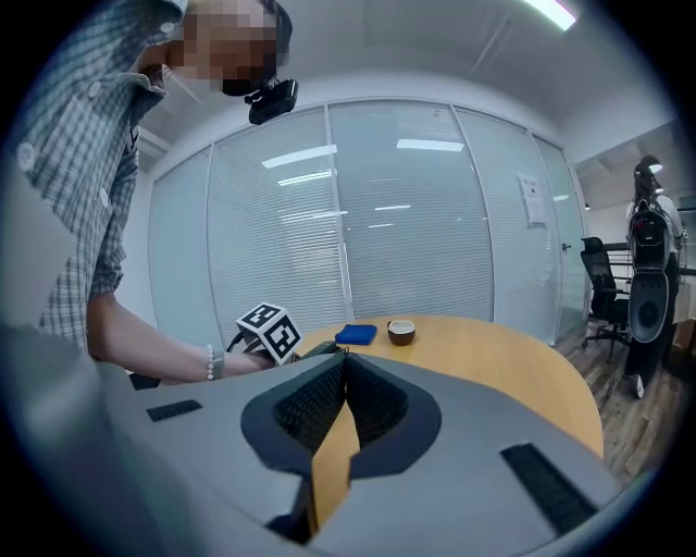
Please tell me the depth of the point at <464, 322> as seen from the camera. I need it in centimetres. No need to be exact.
Around 63 cm.

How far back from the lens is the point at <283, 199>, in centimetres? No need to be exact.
101 cm, roughly.

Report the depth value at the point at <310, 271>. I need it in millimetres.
Looks like 1032 mm.

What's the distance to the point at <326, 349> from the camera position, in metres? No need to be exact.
Estimated at 0.36 m.

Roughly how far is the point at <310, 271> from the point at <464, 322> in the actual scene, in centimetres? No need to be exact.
Best guess: 89 cm.

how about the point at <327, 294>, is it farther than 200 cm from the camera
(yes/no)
no

